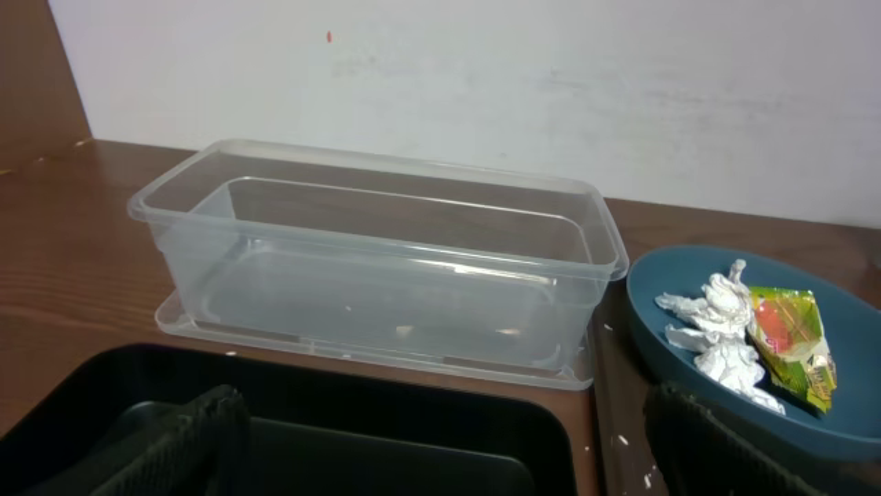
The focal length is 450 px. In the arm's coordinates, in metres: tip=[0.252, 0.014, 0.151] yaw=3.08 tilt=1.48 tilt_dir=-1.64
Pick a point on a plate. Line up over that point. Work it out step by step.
Plate: at (661, 346)
Going straight down, the gripper lands: below the image
Gap right in the image: about 0.158 m
Gap up in the image: about 0.155 m
Image right, in the arm's axes = (cos(yaw), sin(yaw)) = (cos(3.08), sin(3.08)) = (-0.998, 0.062)
Image up, in the arm's axes = (-sin(yaw), cos(yaw)) = (-0.062, -0.998)
Move = gap right * image right + gap up * image up = 0.158 * (-0.998, 0.062) + 0.155 * (-0.062, -0.998) = (-0.167, -0.145) m
Goal = tip + move = (0.252, 0.014) + (-0.167, -0.145) = (0.085, -0.131) m
Distance to move = sqrt((-0.167)^2 + (-0.145)^2) = 0.221 m
Already lined up (within 0.02 m)? 0.221 >= 0.02, so no
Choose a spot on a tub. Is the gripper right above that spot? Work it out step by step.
Tub: at (373, 262)
Going straight down, the gripper lands: below the image
Gap right in the image: about -0.036 m
Gap up in the image: about 0.173 m
Image right, in the arm's axes = (cos(yaw), sin(yaw)) = (cos(3.08), sin(3.08)) = (-0.998, 0.062)
Image up, in the arm's axes = (-sin(yaw), cos(yaw)) = (-0.062, -0.998)
Move = gap right * image right + gap up * image up = -0.036 * (-0.998, 0.062) + 0.173 * (-0.062, -0.998) = (0.025, -0.175) m
Goal = tip + move = (0.252, 0.014) + (0.025, -0.175) = (0.277, -0.161) m
Distance to move = sqrt(0.025^2 + (-0.175)^2) = 0.177 m
Lined up (within 0.02 m)? 0.177 >= 0.02, so no
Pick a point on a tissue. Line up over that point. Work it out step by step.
Tissue: at (716, 324)
Going straight down, the gripper lands: below the image
Gap right in the image: about 0.235 m
Gap up in the image: about 0.210 m
Image right, in the arm's axes = (cos(yaw), sin(yaw)) = (cos(3.08), sin(3.08)) = (-0.998, 0.062)
Image up, in the arm's axes = (-sin(yaw), cos(yaw)) = (-0.062, -0.998)
Move = gap right * image right + gap up * image up = 0.235 * (-0.998, 0.062) + 0.210 * (-0.062, -0.998) = (-0.248, -0.195) m
Goal = tip + move = (0.252, 0.014) + (-0.248, -0.195) = (0.004, -0.181) m
Distance to move = sqrt((-0.248)^2 + (-0.195)^2) = 0.315 m
Already lined up (within 0.02 m)? 0.315 >= 0.02, so no
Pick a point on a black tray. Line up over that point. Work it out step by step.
Black tray: at (346, 427)
Going straight down, the gripper lands: below the image
Gap right in the image: about -0.041 m
Gap up in the image: about 0.109 m
Image right, in the arm's axes = (cos(yaw), sin(yaw)) = (cos(3.08), sin(3.08)) = (-0.998, 0.062)
Image up, in the arm's axes = (-sin(yaw), cos(yaw)) = (-0.062, -0.998)
Move = gap right * image right + gap up * image up = -0.041 * (-0.998, 0.062) + 0.109 * (-0.062, -0.998) = (0.034, -0.111) m
Goal = tip + move = (0.252, 0.014) + (0.034, -0.111) = (0.286, -0.097) m
Distance to move = sqrt(0.034^2 + (-0.111)^2) = 0.116 m
Already lined up (within 0.02 m)? 0.116 >= 0.02, so no
